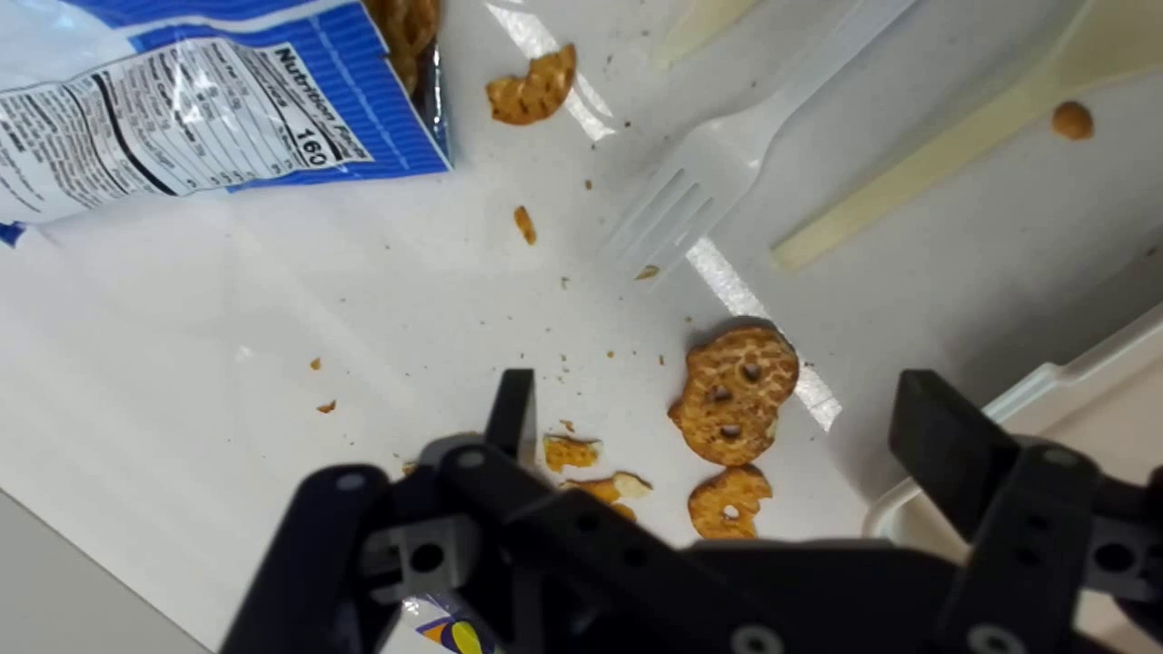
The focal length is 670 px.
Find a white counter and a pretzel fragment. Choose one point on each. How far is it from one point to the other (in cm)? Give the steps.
White counter: at (226, 310), depth ≈ 26.3 cm
Pretzel fragment: at (534, 89), depth ≈ 21.0 cm
Difference in the image plane ≈ 14.3 cm
Depth difference = 26.3 − 21.0 = 5.3 cm
Total distance = √(difference in the image plane² + depth difference²) = √(14.3² + 5.3²) = 15.3 cm
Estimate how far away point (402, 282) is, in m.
0.248
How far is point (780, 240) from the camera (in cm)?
22.3
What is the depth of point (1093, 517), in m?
0.093
